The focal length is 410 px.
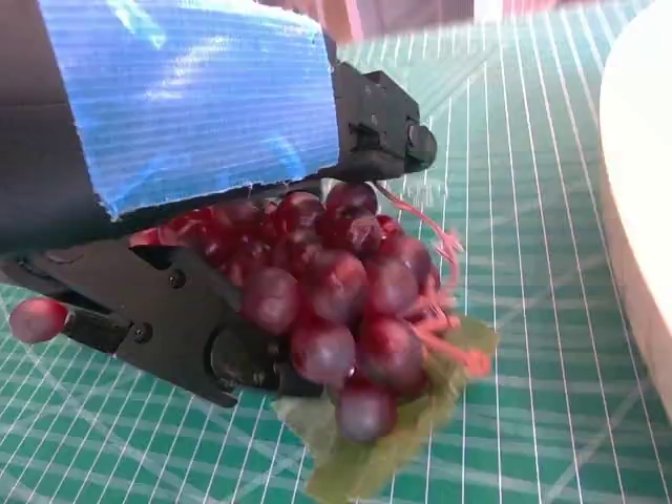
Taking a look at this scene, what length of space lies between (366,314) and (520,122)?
157 millimetres

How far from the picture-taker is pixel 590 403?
0.120 m

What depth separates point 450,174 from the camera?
198 mm

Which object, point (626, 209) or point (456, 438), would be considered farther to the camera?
point (456, 438)

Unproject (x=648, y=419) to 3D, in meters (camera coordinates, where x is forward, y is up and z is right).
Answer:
(0.113, -0.046, 0.087)

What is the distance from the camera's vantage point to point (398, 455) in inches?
4.73

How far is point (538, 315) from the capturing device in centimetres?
14.2

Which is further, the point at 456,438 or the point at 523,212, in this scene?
the point at 523,212

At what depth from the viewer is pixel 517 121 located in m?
0.214

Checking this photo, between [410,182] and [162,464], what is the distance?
0.513 feet

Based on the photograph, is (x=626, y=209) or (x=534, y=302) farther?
(x=534, y=302)

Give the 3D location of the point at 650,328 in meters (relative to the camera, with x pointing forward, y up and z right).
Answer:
(0.085, -0.015, 0.066)

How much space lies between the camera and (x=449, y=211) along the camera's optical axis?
0.183m

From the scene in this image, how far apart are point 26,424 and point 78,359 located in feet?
0.097

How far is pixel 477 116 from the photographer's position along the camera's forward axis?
225 millimetres

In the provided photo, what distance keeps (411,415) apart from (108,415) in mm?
117

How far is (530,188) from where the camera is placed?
0.181 m
